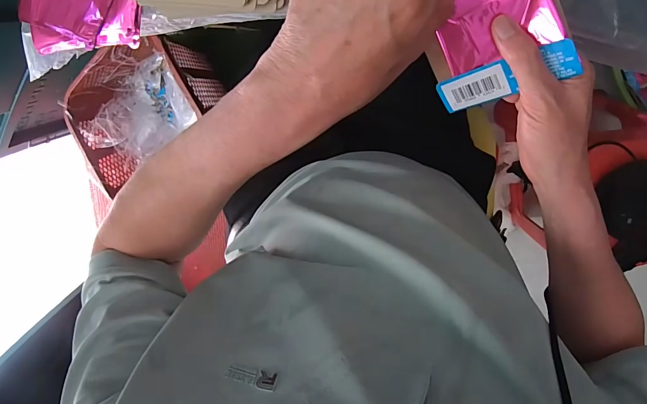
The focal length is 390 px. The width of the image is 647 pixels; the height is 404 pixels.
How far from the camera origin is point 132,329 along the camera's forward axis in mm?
258

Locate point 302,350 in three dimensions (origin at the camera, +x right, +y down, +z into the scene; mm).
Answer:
(-16, 98, 247)

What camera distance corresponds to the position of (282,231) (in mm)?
396

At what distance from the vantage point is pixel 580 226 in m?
0.27

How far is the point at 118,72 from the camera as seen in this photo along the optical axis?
3.127 ft

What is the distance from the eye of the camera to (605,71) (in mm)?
917

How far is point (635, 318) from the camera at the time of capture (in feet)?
0.95

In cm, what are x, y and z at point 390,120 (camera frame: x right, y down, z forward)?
(8.5, -10.5, 49.1)

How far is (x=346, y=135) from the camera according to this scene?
1.635 feet

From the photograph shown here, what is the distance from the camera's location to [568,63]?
0.23 metres

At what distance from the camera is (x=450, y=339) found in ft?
0.79
